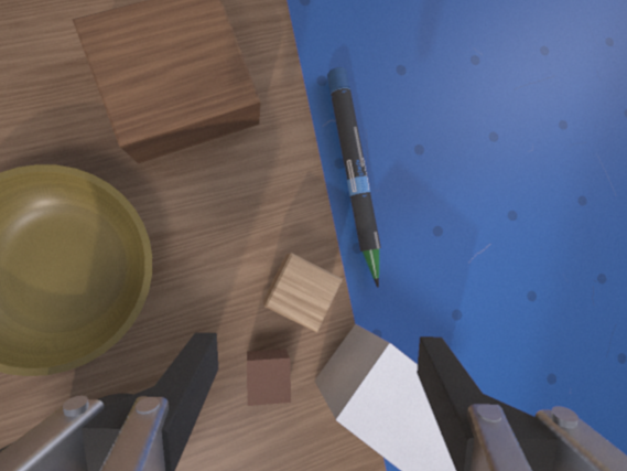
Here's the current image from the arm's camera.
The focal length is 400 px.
Prompt: Estimate, in the real 3D scene, the distance from the bowl at 46,269 to the block at 302,291. Answer in inches.
Response: 4.6

Prompt: Between the cube at 268,377 and the pen at 355,169, how far is it? Answer in inches.
Response: 4.2

Prompt: what depth is point 50,249 at
Answer in inches.
Response: 7.1

Prompt: For this image, determine the depth of the cube at 268,377. Answer in inches.
Response: 6.9

Prompt: the pen at 355,169 further than 4 inches from cam
Reply YES or NO.
Response: YES

